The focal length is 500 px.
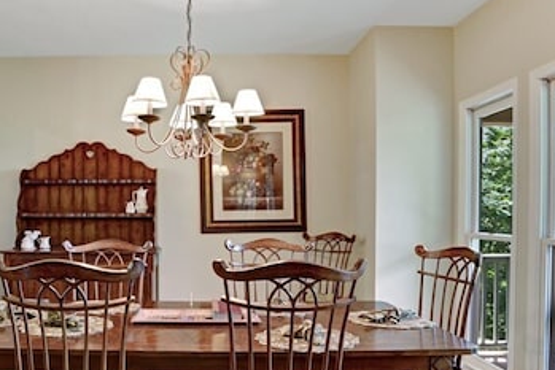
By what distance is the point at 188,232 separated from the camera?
4.43 m

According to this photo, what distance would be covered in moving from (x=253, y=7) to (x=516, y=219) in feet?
7.20

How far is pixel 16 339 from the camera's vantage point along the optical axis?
1522 millimetres

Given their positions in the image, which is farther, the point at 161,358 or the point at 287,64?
the point at 287,64

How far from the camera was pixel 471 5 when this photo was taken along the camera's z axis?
378 cm

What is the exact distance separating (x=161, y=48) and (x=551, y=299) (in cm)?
338

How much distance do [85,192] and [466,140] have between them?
3135mm

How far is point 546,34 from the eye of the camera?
123 inches

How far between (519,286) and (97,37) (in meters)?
3.51

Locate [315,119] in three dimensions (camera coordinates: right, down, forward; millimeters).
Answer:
(314, -572, 4630)

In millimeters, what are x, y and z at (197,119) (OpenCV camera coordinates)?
(-389, -309, 2386)

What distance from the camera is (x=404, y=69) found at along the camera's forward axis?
4.09 meters

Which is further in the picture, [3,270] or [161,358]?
[161,358]

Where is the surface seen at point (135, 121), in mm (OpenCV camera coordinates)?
(-779, -346, 2674)

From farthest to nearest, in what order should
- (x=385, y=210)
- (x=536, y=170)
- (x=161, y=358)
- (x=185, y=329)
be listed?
(x=385, y=210)
(x=536, y=170)
(x=185, y=329)
(x=161, y=358)

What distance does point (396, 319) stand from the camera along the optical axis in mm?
2296

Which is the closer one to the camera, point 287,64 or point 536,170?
point 536,170

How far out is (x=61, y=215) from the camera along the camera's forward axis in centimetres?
411

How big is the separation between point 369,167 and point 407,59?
859 mm

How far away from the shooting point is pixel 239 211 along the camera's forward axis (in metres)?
4.48

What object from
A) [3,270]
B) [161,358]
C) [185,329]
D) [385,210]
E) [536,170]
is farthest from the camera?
[385,210]

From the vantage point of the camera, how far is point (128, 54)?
4.42 metres

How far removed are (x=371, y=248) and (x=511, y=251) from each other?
3.23 feet
